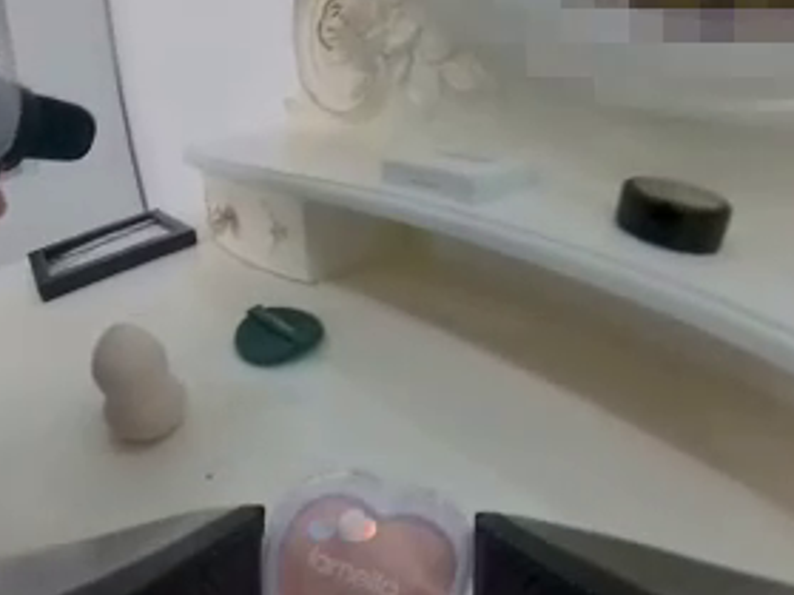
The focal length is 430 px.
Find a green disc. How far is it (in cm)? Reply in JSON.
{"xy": [280, 334], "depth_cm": 25.2}
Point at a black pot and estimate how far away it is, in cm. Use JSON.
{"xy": [675, 214], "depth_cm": 15.0}
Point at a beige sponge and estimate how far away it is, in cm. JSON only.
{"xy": [129, 382], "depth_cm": 17.5}
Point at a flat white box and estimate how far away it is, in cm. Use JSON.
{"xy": [453, 172], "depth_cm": 20.4}
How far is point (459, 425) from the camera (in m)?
0.203
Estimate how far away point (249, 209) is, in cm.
32.4
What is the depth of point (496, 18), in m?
0.231
